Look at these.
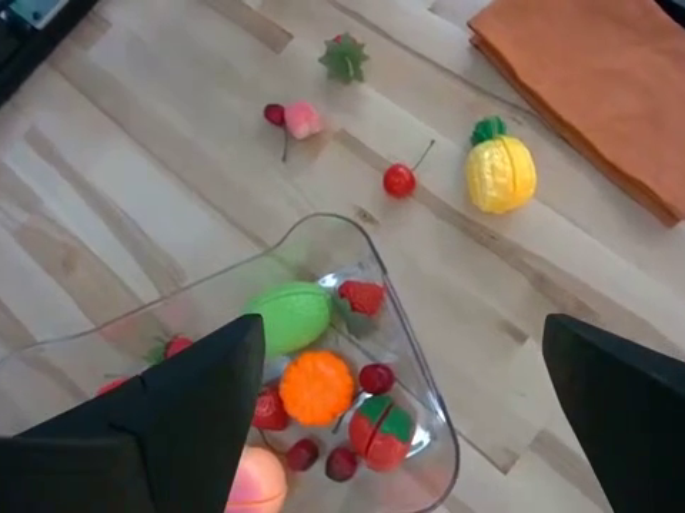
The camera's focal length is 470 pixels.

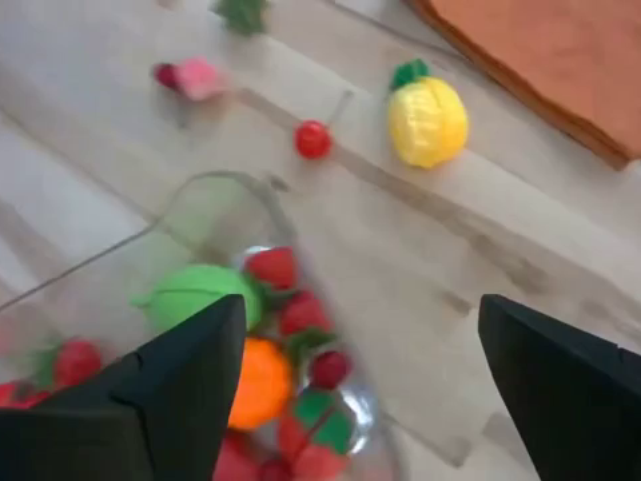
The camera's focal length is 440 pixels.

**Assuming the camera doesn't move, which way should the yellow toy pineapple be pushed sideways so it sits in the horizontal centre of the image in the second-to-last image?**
left

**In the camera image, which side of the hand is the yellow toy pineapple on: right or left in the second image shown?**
right

